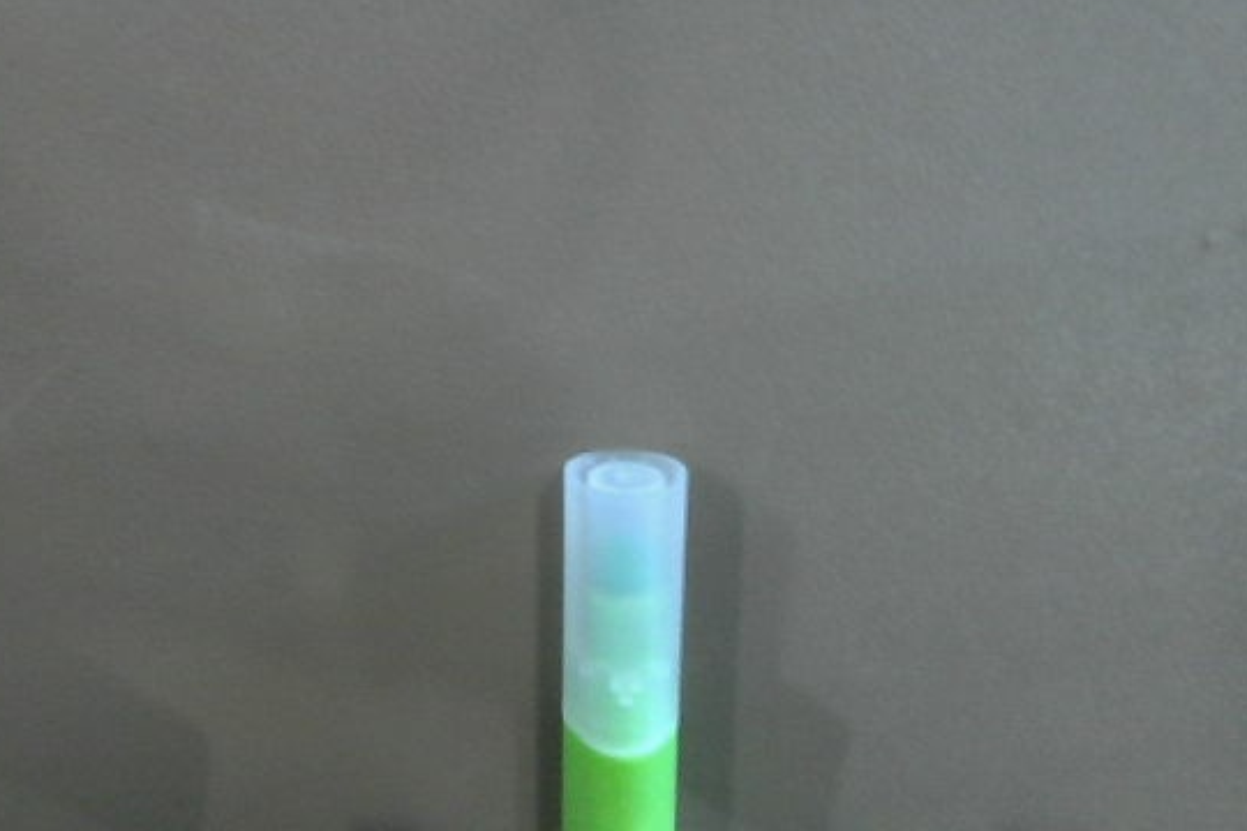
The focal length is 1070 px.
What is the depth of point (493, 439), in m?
0.14
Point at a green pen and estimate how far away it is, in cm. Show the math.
Pixel: (622, 495)
Edge pixels: (565, 640), (680, 641)
Apparent span = √((680 - 565)² + (641 - 640)²) = 115 px
Actual span ≈ 1.5 cm
Depth = focal length · actual span / apparent span = 1070 · 1.5 / 115 = 14.0 cm
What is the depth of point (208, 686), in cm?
15.4
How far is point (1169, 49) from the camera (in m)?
0.13
